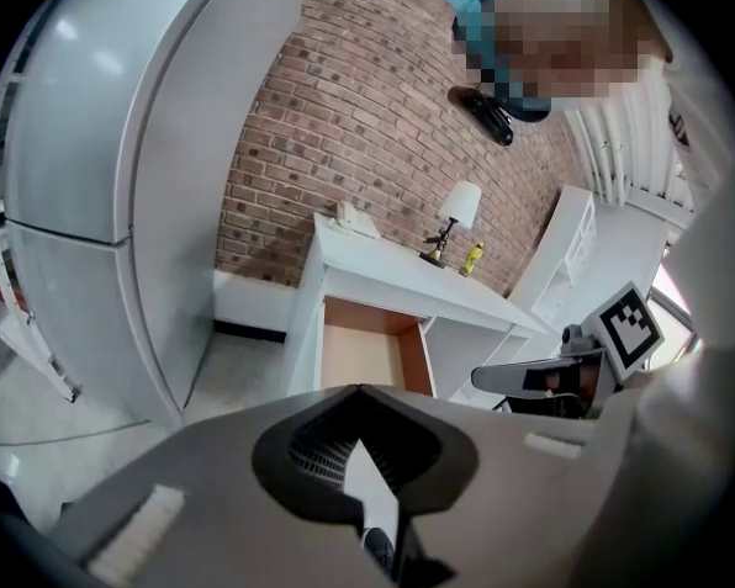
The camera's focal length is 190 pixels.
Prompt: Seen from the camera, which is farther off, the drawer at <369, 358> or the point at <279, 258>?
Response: The point at <279, 258>

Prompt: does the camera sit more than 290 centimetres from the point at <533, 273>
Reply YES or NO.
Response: NO

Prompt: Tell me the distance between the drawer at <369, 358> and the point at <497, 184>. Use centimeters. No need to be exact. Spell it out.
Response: One hundred thirty-two centimetres

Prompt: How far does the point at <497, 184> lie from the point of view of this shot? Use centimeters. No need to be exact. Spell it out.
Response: Ninety-eight centimetres

